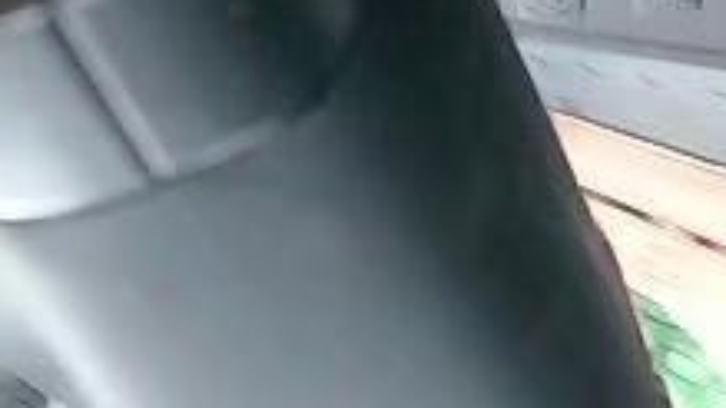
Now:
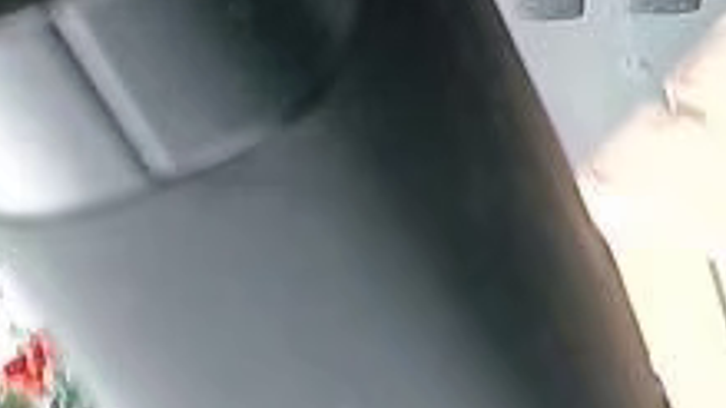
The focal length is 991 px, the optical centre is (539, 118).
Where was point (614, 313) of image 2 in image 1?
on the gripper
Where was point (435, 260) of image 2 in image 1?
on the gripper
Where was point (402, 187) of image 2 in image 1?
on the gripper
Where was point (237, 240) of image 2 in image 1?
on the gripper
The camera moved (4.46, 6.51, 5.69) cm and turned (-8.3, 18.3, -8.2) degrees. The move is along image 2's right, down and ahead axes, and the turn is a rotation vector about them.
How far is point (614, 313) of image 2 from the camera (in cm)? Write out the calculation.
In image 1: it moves with the camera, so can't triangulate
Estimated depth ≈ 8.2 cm
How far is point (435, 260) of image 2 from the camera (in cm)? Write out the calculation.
In image 1: it moves with the camera, so can't triangulate
Estimated depth ≈ 6.6 cm
